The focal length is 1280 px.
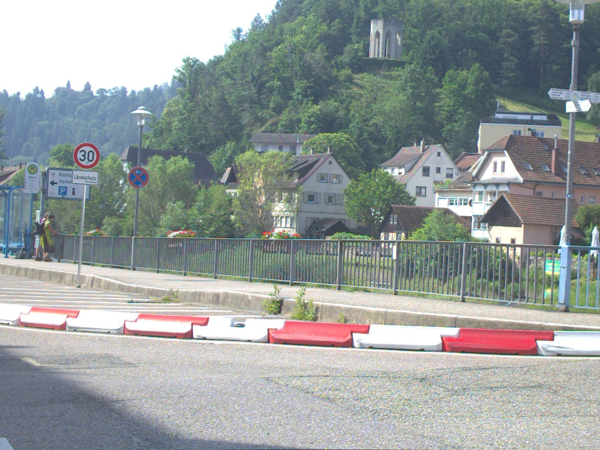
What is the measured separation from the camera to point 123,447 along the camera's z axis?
25.7 ft

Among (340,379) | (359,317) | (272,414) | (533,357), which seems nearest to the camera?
(272,414)

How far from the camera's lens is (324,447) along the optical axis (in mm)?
7815

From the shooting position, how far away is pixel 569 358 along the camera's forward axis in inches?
526

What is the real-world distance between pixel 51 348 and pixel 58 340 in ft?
3.50

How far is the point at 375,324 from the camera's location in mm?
16722

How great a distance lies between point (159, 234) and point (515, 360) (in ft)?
69.9

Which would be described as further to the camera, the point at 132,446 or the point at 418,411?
the point at 418,411

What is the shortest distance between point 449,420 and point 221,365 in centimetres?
378

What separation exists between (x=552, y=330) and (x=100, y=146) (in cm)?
1573

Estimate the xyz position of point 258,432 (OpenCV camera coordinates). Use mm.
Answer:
(-274, 1350, 8426)

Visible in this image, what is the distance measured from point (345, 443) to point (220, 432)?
0.86 meters

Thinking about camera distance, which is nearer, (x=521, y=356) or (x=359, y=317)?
(x=521, y=356)

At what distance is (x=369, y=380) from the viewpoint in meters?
11.1

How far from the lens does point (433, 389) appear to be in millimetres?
10463

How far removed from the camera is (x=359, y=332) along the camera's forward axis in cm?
1421

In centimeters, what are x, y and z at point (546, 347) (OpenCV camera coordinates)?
(263, 130, 1364)

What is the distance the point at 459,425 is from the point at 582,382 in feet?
9.38

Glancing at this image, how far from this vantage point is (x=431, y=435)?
8284mm

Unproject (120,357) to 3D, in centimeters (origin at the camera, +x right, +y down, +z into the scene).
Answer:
(-179, 131, 1283)

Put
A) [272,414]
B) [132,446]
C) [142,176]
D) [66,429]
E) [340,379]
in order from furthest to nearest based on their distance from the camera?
1. [142,176]
2. [340,379]
3. [272,414]
4. [66,429]
5. [132,446]

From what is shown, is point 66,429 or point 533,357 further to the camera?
point 533,357

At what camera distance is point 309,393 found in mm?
10249
